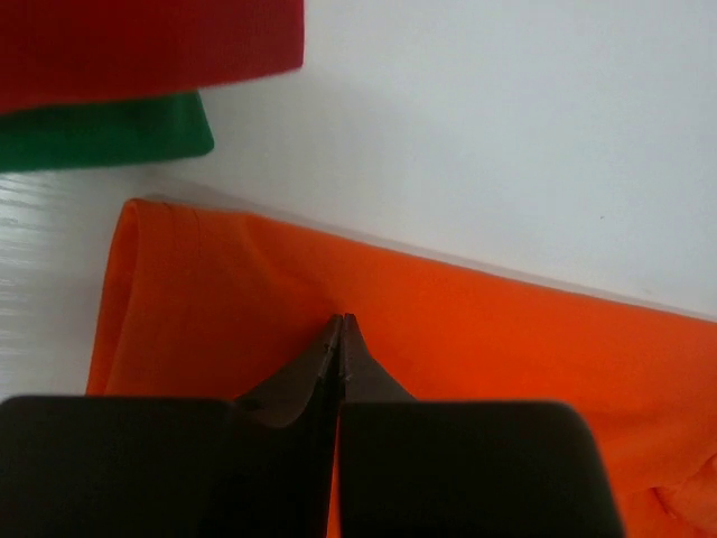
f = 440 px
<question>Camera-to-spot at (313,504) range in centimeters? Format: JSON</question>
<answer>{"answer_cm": 6.6}</answer>
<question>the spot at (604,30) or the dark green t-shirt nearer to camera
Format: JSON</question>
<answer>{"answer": "dark green t-shirt"}</answer>
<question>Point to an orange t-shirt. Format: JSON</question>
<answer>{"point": [504, 336]}</answer>
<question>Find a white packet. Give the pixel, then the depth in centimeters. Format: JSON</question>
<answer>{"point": null, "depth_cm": null}</answer>
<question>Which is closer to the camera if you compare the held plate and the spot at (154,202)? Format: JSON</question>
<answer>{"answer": null}</answer>
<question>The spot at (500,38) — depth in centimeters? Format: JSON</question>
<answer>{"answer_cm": 17.2}</answer>
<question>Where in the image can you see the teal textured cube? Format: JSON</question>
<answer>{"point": null}</answer>
